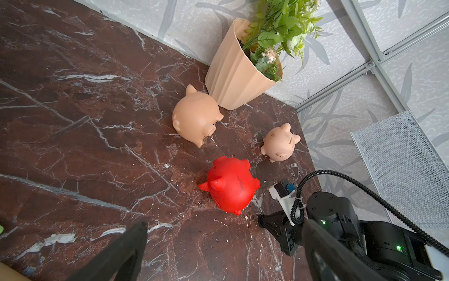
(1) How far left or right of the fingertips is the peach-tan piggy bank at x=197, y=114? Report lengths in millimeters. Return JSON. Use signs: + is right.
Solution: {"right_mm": -56}
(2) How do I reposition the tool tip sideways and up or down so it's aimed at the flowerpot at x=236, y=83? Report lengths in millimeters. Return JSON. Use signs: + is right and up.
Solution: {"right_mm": 35, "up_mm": 22}
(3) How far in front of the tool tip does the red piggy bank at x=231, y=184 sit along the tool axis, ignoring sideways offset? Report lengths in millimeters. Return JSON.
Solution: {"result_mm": 185}
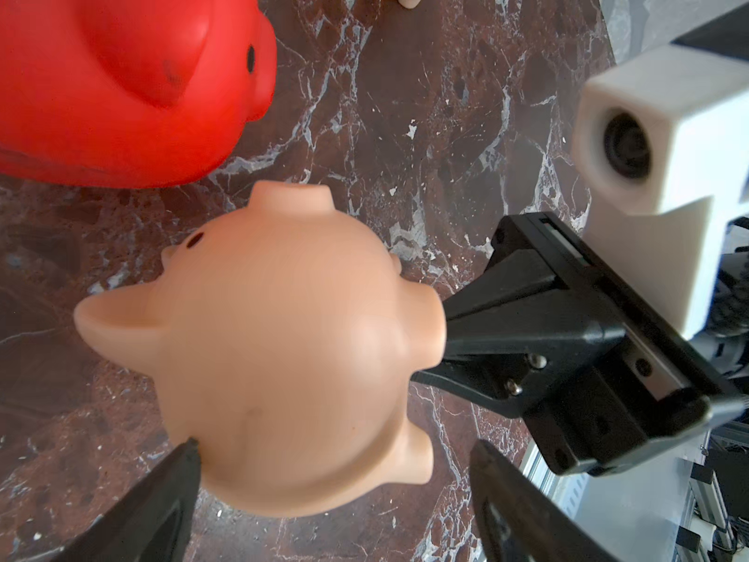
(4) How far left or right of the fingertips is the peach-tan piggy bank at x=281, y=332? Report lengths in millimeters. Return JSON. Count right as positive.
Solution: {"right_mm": -14}
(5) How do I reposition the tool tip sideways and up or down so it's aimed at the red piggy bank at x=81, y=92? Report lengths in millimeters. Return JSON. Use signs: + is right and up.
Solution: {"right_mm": -61, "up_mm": 92}
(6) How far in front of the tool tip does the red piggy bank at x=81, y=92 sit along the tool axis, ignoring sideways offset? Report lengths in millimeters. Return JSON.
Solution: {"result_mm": 24}
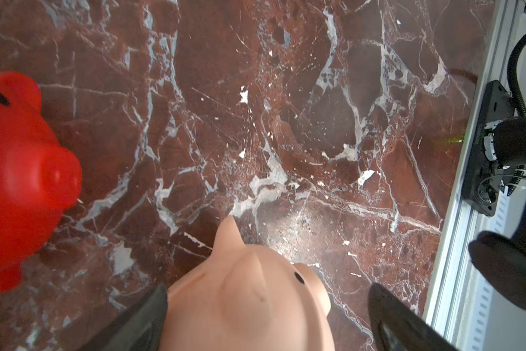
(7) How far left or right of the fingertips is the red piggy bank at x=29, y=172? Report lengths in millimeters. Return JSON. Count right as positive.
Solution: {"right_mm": -97}
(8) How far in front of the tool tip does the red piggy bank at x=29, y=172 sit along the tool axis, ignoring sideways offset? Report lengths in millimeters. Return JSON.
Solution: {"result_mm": 13}
